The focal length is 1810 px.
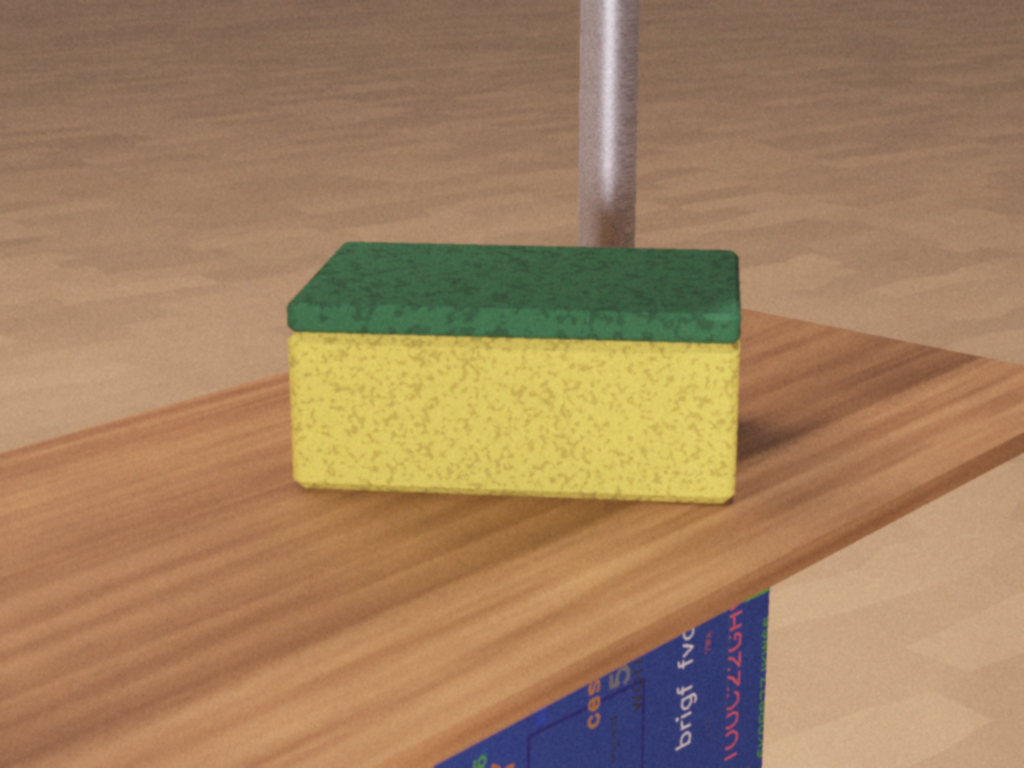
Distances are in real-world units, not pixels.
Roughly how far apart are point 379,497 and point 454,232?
1.413 m

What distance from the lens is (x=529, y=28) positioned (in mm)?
3586

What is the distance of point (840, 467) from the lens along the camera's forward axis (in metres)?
0.380

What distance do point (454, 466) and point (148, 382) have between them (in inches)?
37.71

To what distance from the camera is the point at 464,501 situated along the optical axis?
1.186 feet

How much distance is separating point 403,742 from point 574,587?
63mm

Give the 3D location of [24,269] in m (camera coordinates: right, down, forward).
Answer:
(-0.437, -0.103, 1.620)

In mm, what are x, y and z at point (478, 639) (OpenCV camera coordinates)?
(-6, 42, 300)

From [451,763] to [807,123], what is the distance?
2148mm

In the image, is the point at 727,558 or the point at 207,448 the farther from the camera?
the point at 207,448

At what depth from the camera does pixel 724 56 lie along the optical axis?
313.6 cm

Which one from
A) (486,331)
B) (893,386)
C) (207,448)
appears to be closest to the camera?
(486,331)

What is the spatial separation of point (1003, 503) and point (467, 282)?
0.747 m

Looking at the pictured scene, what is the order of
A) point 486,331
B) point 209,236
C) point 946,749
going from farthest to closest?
point 209,236 > point 946,749 > point 486,331

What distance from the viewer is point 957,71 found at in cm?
293.6

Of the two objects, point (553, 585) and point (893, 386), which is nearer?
point (553, 585)

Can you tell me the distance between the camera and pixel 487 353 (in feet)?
1.163

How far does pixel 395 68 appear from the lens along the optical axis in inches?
117.55

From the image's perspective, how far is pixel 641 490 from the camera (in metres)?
0.359

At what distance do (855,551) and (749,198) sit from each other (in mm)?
989

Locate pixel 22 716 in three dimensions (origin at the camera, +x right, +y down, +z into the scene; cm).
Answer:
(-7.4, 5.0, 27.4)

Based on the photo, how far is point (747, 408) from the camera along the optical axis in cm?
41.9
